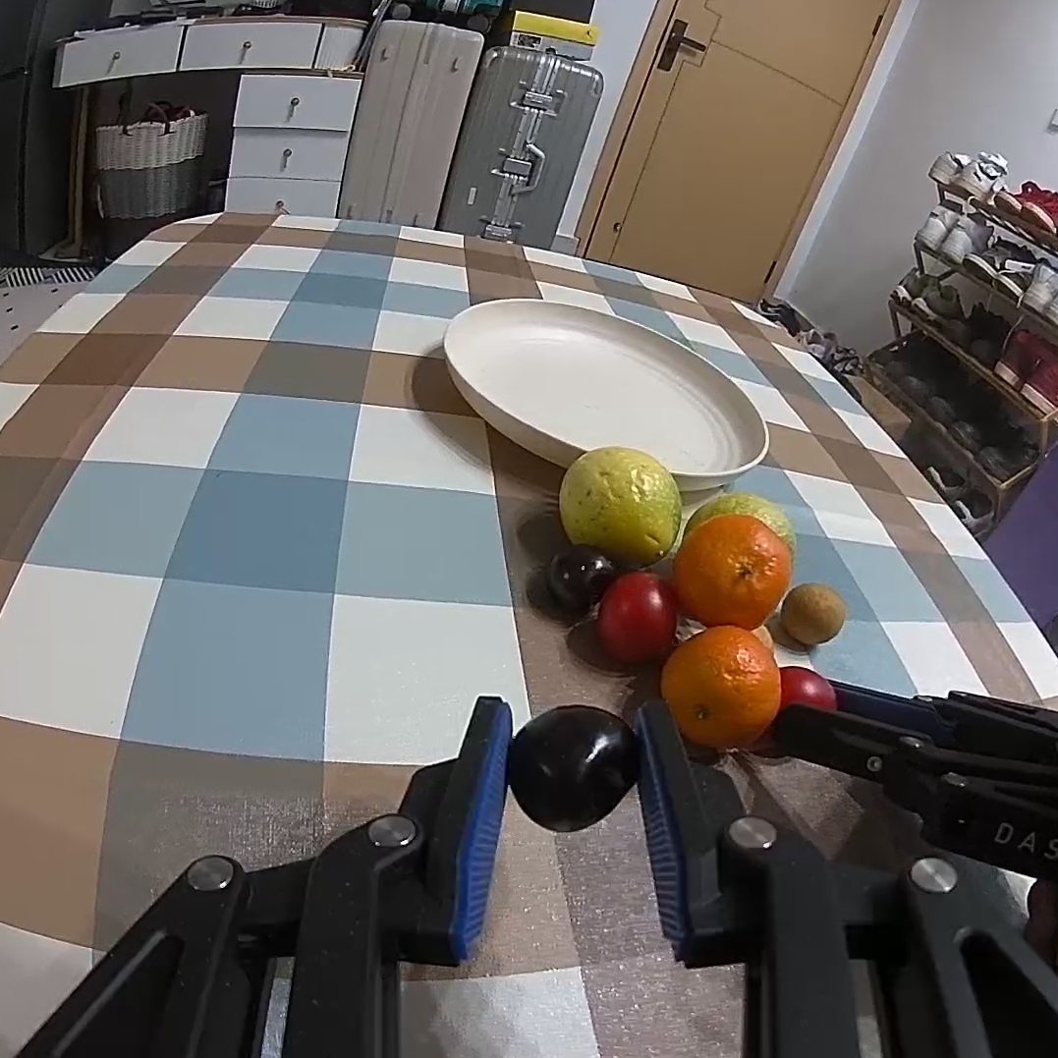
**Question:** Jaw opening for the dark plum seen at (576, 770)? I need it in cm.
**Answer:** Probably around 2.7 centimetres.

**Question:** If you stretched a string from the shoe rack seen at (1013, 338) straight to the checked tablecloth seen at (197, 534), how long would it be? I need it in cm.
**Answer:** Roughly 174.4 centimetres in a straight line.

**Question:** Determine whether the shoe rack seen at (1013, 338) or the dark plum seen at (576, 770) is closer to the camera.
**Answer:** The nearer one is the dark plum.

**Question:** In this picture, how far from the camera is the checked tablecloth seen at (197, 534)? I need it in cm.
**Answer:** Estimated at 20.1 centimetres.

